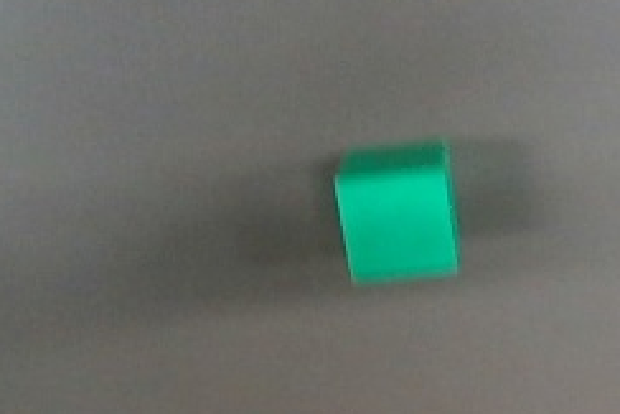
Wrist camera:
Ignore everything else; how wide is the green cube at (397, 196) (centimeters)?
3.7 centimeters, roughly.
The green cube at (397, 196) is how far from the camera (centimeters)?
Estimated at 32.1 centimeters.
